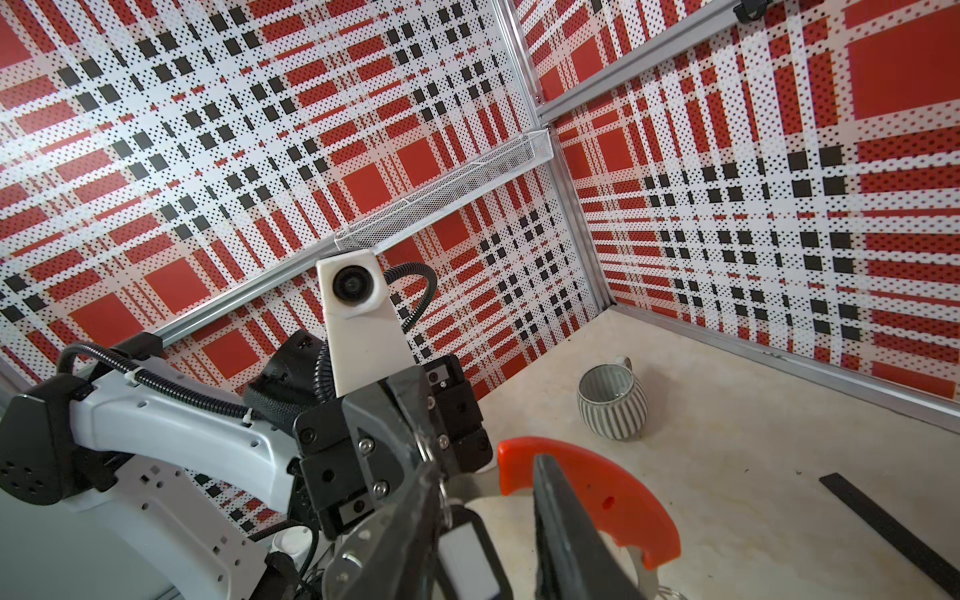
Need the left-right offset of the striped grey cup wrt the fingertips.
Right: 186 millimetres.
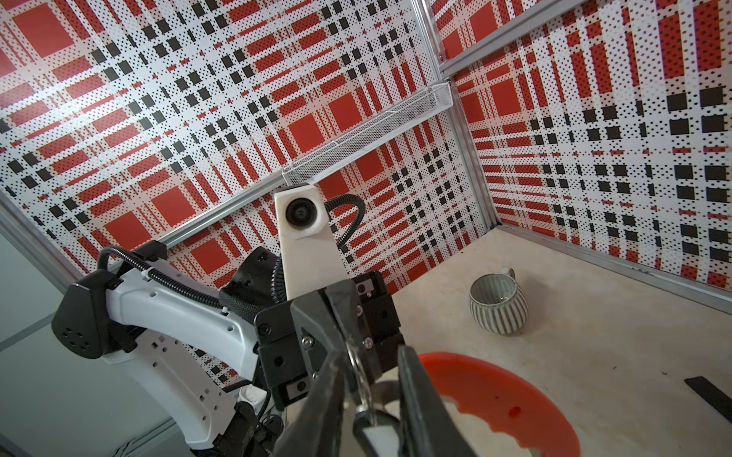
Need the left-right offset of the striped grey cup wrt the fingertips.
Right: 229 millimetres.
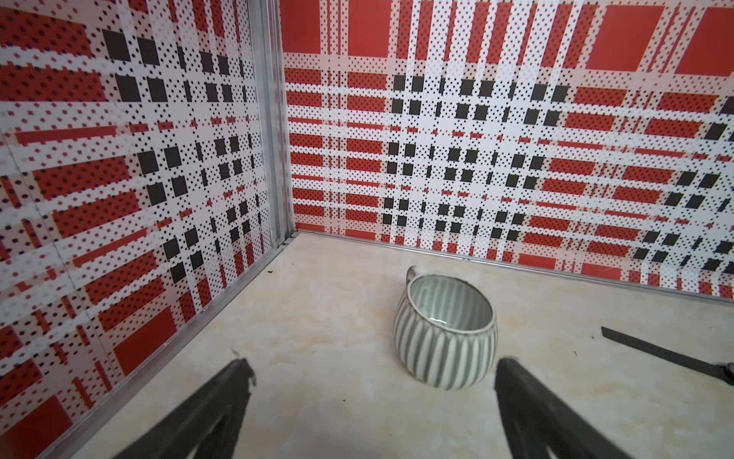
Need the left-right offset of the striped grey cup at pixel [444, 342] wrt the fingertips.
Right: 64 millimetres.
